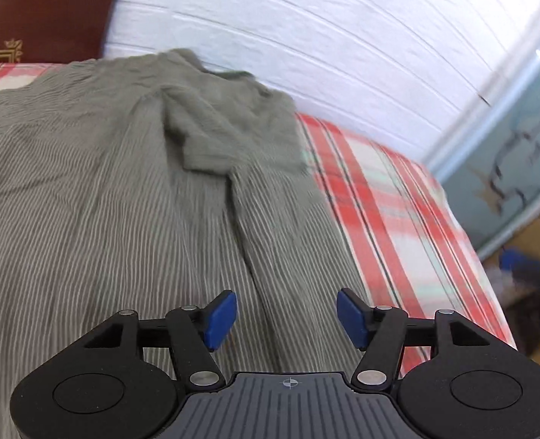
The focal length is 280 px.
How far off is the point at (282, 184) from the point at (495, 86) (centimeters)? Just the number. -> 68.4
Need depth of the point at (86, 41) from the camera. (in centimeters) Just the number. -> 31.0
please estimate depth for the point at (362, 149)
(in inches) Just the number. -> 19.8
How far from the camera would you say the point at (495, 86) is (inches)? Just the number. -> 19.5
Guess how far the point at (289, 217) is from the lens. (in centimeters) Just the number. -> 24.6
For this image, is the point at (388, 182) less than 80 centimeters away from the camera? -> Yep.
